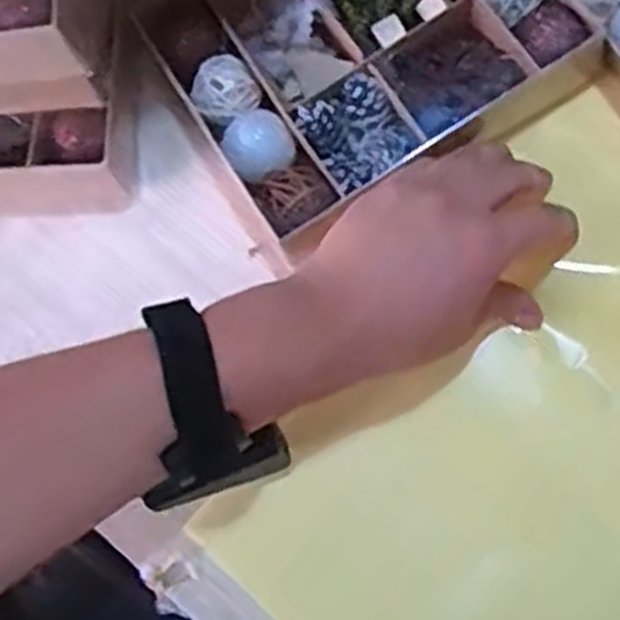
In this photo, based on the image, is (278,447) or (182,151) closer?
(278,447)

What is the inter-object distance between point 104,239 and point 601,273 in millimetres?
274

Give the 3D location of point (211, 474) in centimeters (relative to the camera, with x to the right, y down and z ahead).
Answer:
(-4.6, 7.8, 44.7)

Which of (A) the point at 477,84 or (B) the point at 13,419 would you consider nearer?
(B) the point at 13,419

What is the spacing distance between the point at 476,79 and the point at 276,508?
0.836 ft

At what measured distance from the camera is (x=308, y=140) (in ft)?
1.586

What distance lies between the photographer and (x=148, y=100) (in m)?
0.529

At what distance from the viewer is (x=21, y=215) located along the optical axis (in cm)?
53.0

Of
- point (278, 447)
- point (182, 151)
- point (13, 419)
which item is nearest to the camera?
point (13, 419)

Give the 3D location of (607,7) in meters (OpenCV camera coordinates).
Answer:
(0.160, -0.163, 0.476)

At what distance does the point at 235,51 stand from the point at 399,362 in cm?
20.6

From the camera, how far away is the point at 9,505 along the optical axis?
37.5 centimetres

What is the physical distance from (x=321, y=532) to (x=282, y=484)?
3.3 cm

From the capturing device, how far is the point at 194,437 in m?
0.430

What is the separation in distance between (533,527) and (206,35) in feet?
1.043

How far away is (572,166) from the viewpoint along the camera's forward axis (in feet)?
1.617

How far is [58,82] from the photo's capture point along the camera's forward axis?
18.36 inches

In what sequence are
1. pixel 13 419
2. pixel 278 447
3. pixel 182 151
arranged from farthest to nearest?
pixel 182 151 → pixel 278 447 → pixel 13 419

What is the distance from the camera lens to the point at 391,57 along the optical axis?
482mm

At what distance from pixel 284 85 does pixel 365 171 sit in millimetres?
84

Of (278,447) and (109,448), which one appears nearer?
(109,448)

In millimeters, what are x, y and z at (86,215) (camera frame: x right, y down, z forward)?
(-123, -53, 526)

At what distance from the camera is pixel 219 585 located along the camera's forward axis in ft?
1.569
